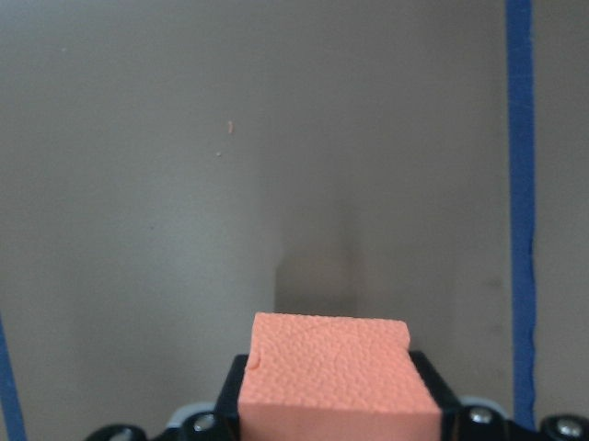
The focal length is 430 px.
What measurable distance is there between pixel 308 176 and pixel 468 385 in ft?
0.381

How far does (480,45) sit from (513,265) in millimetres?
90

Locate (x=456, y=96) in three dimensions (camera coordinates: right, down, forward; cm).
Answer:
(6.4, -5.0, 17.1)

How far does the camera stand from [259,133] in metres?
0.179

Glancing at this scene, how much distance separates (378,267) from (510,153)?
0.231 feet

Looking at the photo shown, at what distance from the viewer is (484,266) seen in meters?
0.180

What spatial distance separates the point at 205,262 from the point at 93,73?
0.093 meters

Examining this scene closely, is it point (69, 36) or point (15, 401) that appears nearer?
point (69, 36)

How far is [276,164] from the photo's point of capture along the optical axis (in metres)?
0.180

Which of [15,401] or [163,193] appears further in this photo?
[15,401]

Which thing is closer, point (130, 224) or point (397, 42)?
point (397, 42)

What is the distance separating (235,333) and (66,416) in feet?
0.315

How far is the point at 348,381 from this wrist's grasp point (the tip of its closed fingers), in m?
0.034

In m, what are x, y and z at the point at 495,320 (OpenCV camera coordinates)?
(0.086, 0.042, 0.183)

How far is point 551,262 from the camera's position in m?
0.178

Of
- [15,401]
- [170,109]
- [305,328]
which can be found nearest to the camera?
[305,328]

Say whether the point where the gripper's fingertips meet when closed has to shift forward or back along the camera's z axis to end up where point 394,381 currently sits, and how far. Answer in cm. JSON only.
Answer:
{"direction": "back", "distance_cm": 3.1}

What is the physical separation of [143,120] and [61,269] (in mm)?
79

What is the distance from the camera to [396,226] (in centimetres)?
18.0

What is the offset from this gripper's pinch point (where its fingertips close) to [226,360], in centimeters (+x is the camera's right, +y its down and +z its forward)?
(-4.4, 0.6, 3.5)

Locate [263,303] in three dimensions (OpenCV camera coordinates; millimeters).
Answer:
(-14, 36, 190)

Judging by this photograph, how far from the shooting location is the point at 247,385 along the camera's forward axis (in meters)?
0.124

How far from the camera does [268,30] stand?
17.2 cm

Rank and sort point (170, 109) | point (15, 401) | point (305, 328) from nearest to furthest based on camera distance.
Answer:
point (305, 328), point (170, 109), point (15, 401)

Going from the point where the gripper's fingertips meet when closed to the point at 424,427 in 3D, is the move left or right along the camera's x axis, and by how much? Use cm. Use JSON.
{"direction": "right", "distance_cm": 2.0}

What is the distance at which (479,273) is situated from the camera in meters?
0.181

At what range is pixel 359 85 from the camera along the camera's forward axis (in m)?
0.173
